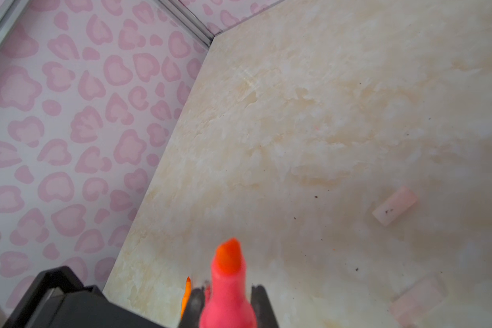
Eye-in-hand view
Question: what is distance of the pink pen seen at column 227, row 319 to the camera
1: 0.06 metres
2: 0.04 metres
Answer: 1

